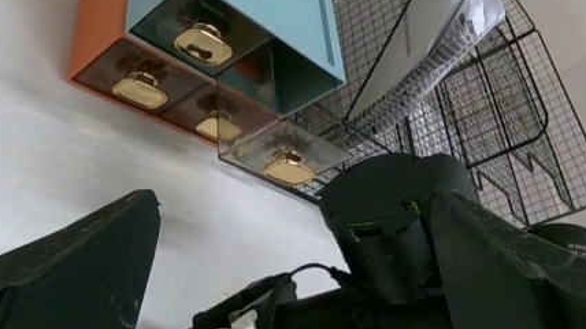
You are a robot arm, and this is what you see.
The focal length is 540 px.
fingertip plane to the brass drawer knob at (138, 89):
199 mm
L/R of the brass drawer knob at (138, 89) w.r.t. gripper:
Left
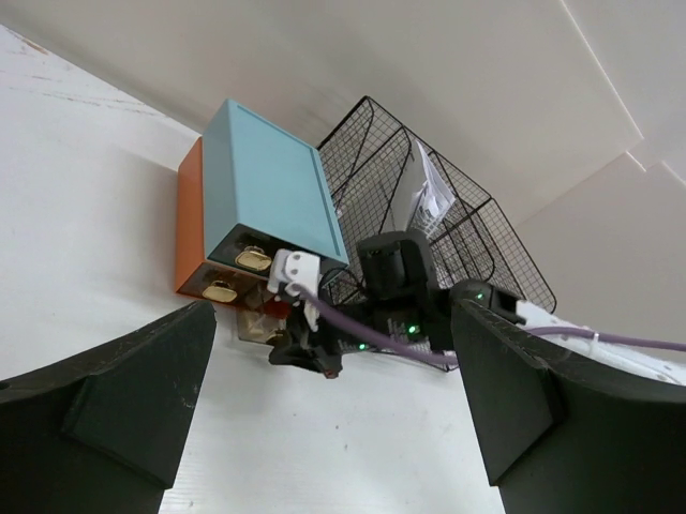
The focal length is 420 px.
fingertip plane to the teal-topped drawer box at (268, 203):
277 mm
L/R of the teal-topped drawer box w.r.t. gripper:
Left
